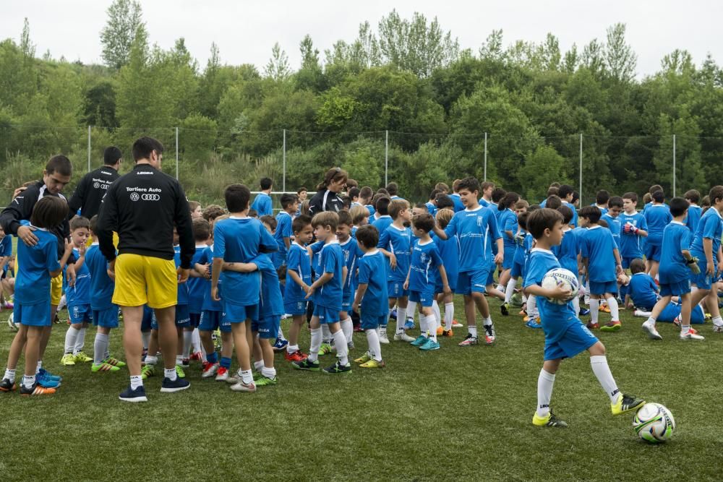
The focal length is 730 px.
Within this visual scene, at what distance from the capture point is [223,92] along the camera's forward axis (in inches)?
1886

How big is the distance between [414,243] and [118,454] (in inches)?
178

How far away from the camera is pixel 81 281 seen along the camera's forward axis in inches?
282

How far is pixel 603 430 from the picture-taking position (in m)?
5.24

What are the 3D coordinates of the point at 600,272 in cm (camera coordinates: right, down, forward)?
(299, 39, 914)

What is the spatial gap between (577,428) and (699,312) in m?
5.28

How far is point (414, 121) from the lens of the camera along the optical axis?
38.3 metres

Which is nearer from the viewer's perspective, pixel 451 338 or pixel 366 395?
pixel 366 395

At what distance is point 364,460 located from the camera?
4.58 m

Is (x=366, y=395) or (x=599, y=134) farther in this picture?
(x=599, y=134)

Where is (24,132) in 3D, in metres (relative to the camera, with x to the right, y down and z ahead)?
(-12.32, -3.96, 26.67)

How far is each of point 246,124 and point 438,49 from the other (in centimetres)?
1986

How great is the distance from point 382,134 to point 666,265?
65.3 ft

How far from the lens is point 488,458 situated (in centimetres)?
462

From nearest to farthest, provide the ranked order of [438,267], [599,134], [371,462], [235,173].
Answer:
[371,462] → [438,267] → [235,173] → [599,134]

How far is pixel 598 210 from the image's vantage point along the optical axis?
9.11 m

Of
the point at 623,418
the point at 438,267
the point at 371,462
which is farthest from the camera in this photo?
the point at 438,267

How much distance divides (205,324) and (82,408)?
1.34 metres

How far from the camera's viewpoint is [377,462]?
15.0 ft

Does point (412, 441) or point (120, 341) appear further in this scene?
point (120, 341)

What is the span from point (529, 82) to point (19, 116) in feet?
96.0

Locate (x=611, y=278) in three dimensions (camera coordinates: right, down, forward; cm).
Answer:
(312, 47, 912)

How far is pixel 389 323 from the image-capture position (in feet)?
32.6
